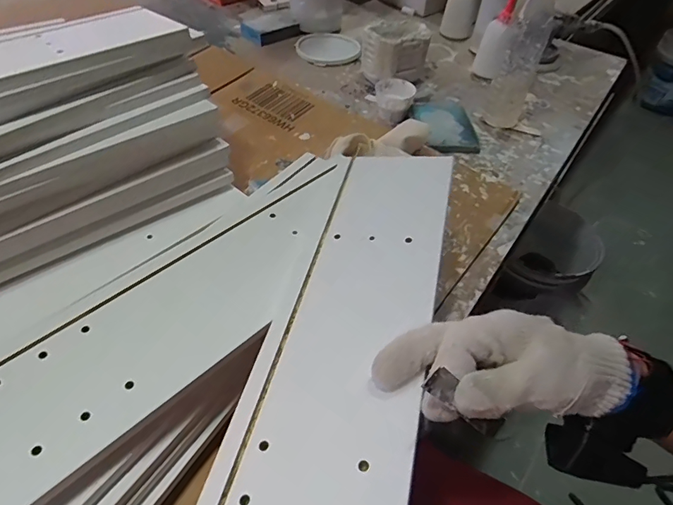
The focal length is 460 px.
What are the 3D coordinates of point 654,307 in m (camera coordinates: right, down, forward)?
(1.046, 0.182, 1.503)

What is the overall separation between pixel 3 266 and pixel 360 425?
0.403m

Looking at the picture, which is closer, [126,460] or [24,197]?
[126,460]

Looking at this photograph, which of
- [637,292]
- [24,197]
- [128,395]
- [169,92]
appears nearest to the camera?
[128,395]

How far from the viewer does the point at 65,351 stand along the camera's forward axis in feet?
1.110

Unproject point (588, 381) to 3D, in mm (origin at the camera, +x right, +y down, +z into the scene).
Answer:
(155, 79, 281)

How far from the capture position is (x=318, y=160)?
1.813 ft

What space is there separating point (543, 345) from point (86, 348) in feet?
1.054

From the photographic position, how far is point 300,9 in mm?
922

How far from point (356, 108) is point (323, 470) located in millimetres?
624

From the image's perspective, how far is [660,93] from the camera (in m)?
2.311

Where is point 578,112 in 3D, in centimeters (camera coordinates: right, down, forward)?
(42.5, -24.6, 80.3)

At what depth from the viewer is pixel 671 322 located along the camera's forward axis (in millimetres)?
1510

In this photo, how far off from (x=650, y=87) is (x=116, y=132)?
2690mm

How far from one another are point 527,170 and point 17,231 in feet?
2.139

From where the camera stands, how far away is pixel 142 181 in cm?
51.1

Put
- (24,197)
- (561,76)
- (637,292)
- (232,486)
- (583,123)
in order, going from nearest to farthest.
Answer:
(232,486), (24,197), (583,123), (561,76), (637,292)

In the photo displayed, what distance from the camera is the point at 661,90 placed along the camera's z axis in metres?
2.313

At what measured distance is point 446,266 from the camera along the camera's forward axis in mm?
531

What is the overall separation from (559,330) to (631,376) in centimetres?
5.6

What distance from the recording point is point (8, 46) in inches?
17.85

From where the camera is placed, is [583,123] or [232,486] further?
[583,123]

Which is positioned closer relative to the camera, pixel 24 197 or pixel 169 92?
pixel 24 197
